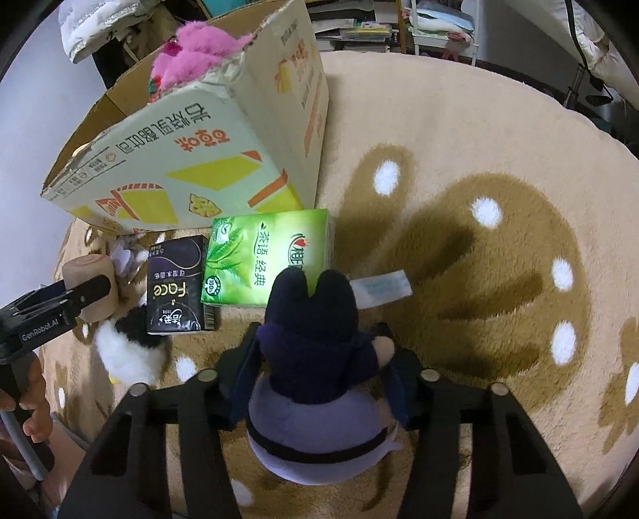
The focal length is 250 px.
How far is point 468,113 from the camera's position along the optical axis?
15.1 centimetres

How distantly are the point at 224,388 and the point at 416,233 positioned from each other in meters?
0.123

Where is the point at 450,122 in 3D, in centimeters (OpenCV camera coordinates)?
(10.5, -11.3, 15.2)

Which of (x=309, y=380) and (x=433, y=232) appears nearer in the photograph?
(x=309, y=380)

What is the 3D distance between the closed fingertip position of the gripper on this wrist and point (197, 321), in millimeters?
74

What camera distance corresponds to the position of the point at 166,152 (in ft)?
0.282

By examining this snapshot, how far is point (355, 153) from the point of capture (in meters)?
0.162

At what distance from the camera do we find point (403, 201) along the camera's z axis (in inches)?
5.54

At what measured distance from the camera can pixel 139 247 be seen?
0.190 metres

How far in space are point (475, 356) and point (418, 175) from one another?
0.115m

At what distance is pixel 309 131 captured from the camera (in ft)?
0.430

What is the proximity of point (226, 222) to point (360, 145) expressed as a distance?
108 mm

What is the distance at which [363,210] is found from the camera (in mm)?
146

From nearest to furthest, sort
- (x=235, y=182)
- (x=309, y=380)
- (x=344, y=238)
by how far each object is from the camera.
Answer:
(x=309, y=380) → (x=235, y=182) → (x=344, y=238)

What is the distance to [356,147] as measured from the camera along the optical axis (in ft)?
0.537

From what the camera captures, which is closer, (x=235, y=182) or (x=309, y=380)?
(x=309, y=380)

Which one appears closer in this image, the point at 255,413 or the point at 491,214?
the point at 255,413

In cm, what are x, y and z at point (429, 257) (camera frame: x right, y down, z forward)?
(6.1, -0.4, 12.7)

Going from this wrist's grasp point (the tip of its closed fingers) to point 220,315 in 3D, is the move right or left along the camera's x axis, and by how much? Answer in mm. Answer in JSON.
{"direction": "left", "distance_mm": 66}

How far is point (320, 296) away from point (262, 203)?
0.067 metres

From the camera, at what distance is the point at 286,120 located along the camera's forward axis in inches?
3.88

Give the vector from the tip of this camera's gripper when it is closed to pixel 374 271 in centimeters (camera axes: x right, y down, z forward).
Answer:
(2.9, -3.3, 0.4)

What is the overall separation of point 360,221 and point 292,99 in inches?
3.14

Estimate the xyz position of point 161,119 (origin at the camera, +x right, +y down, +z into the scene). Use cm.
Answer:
(-5.9, -5.5, 6.7)

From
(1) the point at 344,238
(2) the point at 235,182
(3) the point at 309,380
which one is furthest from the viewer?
(1) the point at 344,238

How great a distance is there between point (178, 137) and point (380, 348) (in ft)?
0.375

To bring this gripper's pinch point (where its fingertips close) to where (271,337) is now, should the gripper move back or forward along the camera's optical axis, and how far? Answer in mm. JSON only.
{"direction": "back", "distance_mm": 42}
